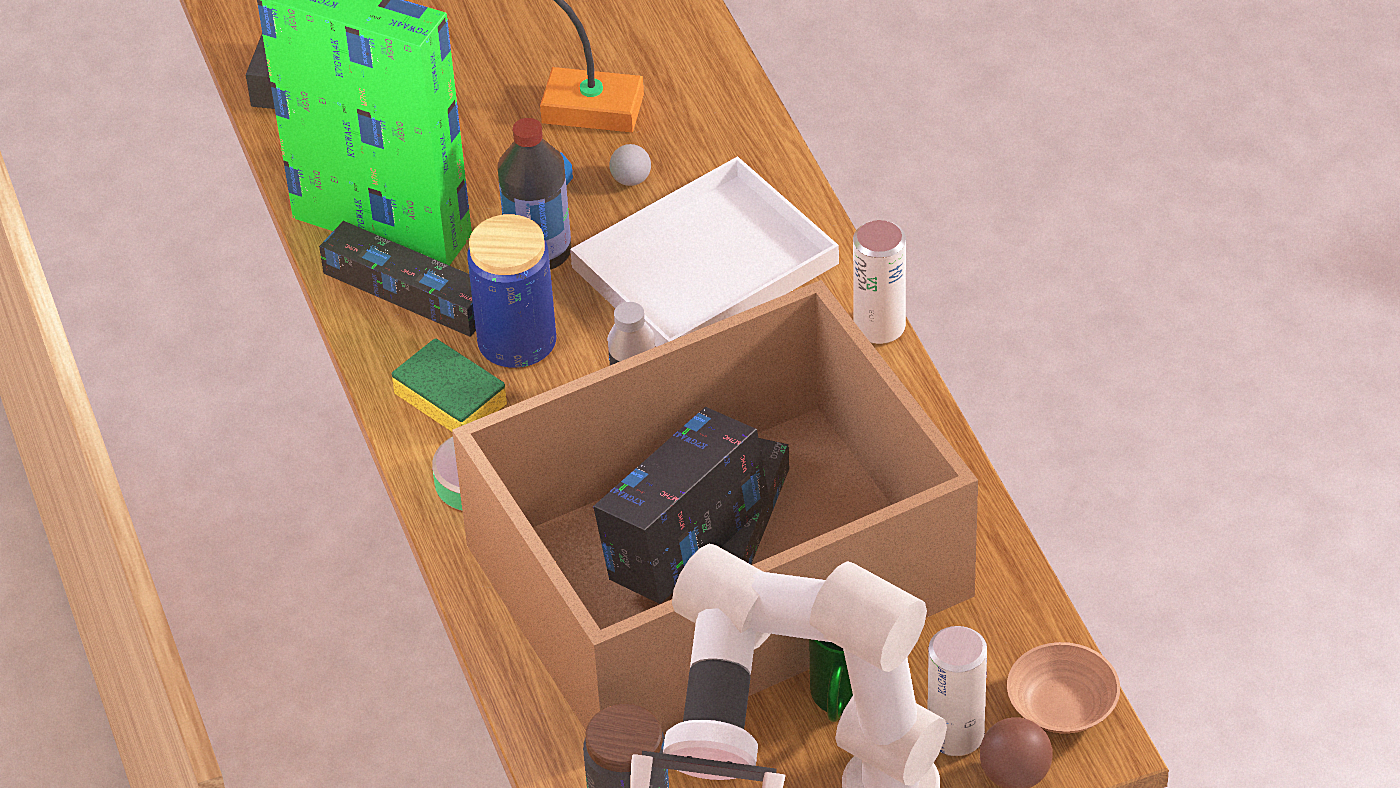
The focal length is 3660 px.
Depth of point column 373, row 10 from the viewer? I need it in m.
about 3.66 m
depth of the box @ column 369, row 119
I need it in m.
about 3.74 m
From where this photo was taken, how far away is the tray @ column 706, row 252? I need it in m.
about 3.85 m
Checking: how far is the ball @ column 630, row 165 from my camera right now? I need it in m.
about 3.89 m
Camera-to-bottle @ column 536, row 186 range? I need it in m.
about 3.75 m
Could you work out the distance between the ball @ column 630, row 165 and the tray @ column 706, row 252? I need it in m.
about 0.13 m
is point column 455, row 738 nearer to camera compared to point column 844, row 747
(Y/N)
N
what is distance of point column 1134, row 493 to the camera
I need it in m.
about 4.50 m
